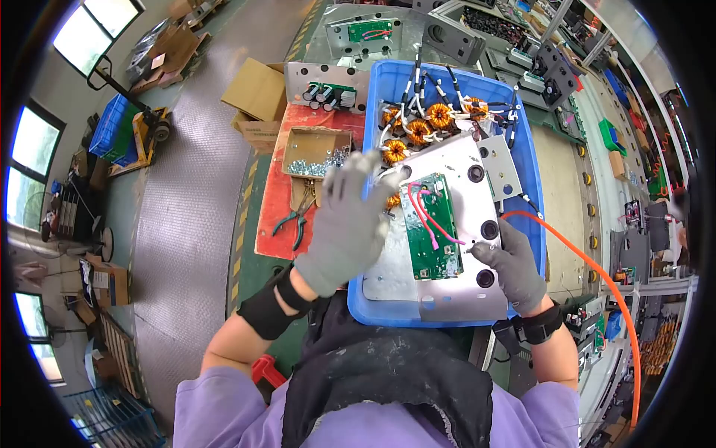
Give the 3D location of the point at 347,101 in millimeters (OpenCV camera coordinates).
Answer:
(-22, -344, 610)

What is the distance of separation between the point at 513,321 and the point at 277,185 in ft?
2.142

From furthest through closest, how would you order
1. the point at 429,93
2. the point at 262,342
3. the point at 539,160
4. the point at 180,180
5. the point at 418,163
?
the point at 180,180 > the point at 539,160 > the point at 429,93 > the point at 418,163 > the point at 262,342

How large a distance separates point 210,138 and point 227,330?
6.323 feet

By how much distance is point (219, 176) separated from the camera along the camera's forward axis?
4.991ft

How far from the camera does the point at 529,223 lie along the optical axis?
42.1cm

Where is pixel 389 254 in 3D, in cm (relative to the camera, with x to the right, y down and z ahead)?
(9.0, 9.3, 58.2)

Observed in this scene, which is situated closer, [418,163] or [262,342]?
[262,342]

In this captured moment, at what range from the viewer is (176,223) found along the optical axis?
4.844ft

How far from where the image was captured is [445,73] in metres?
0.477

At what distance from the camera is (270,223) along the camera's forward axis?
622 millimetres

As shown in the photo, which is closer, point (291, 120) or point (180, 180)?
point (291, 120)

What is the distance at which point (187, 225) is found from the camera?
1.468 meters

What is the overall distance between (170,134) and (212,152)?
0.805 m

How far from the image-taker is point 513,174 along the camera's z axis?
17.08 inches

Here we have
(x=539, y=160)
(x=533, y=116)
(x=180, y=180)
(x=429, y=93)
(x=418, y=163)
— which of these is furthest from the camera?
(x=180, y=180)

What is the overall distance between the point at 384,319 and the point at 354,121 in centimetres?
56.8

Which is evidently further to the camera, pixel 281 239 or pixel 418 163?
pixel 281 239

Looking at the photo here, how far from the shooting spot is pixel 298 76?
0.594 metres

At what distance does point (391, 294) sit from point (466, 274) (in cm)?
28.7

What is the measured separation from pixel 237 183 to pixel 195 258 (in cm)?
67.9

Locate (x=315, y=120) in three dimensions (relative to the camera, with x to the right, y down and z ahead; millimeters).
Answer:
(-124, -308, 671)

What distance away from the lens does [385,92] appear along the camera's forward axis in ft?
1.928
